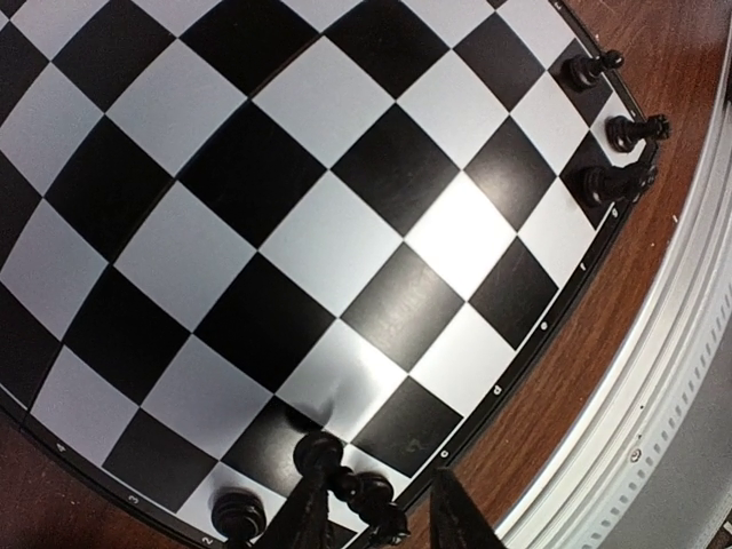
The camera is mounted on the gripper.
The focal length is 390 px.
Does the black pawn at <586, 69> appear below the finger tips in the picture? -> No.
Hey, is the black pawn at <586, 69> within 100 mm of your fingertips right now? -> No.
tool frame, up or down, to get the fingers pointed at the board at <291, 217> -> up
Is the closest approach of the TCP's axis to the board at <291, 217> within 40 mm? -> No.
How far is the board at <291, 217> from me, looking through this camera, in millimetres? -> 108
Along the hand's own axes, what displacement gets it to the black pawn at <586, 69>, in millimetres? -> 84 to the right / 116 up / 89 forward
